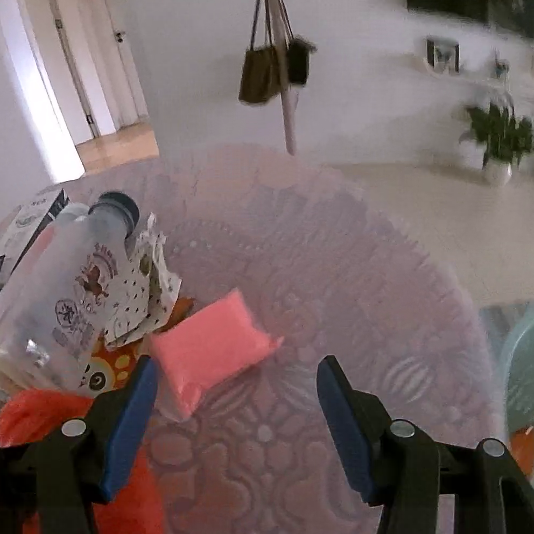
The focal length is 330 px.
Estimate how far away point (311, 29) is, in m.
1.18
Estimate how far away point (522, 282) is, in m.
0.99
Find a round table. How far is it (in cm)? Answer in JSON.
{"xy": [348, 278], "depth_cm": 20.7}
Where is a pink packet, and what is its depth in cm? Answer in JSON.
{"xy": [211, 351], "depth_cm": 16.2}
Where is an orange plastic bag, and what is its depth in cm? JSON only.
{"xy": [111, 515], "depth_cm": 9.1}
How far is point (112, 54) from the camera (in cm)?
238.7
